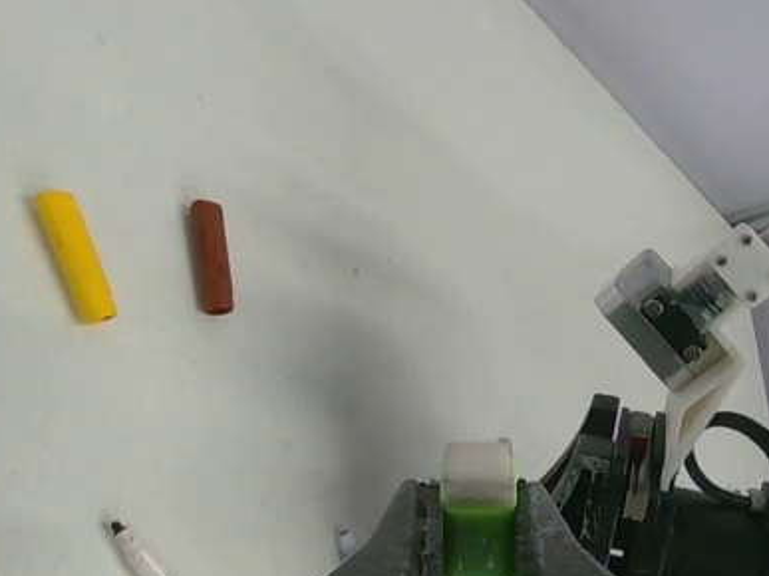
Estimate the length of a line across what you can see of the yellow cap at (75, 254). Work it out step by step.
Real size ≈ 4.3 cm
Endpoints: (50, 191), (101, 320)
Size in pixels = √((101 - 50)² + (320 - 191)²) = 139 px
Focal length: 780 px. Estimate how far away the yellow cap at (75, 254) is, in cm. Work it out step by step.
Distance from the camera = focal length · real size / size in pixels = 780 · 4.3 / 139 = 24.1 cm
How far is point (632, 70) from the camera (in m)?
0.714
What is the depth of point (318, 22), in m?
0.386
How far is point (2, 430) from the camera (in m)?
0.222
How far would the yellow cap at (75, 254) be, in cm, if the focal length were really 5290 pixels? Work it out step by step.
Distance from the camera = focal length · real size / size in pixels = 5290 · 4.3 / 139 = 163.6 cm
